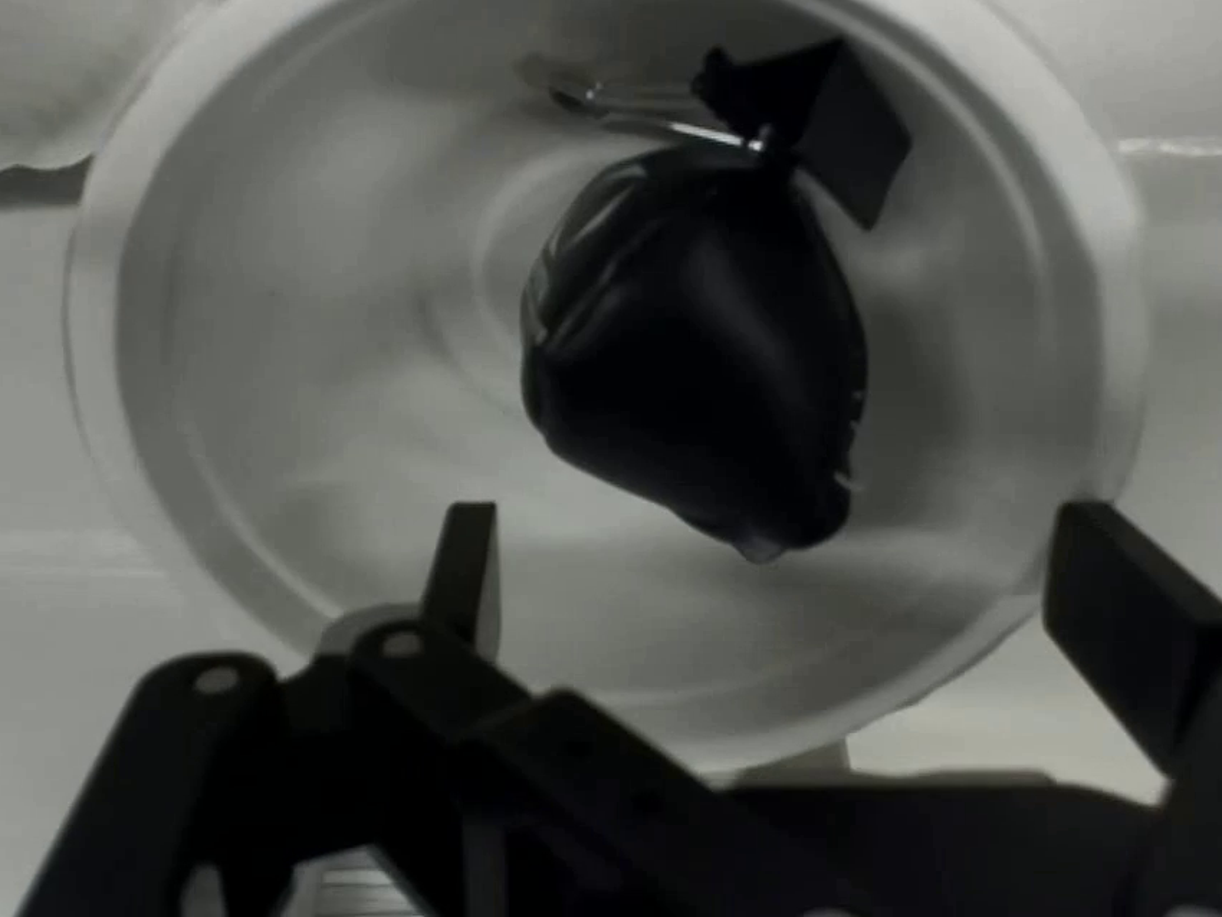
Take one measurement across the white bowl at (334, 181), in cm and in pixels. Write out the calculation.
True span ~ 15.8 cm
Opposite edges: (93, 168), (1136, 429)
Apparent span = sqrt((1136 - 93)**2 + (429 - 168)**2) = 1075 px
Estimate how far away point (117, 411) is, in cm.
17.2
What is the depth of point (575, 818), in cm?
8.3
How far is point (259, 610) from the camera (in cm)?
19.2
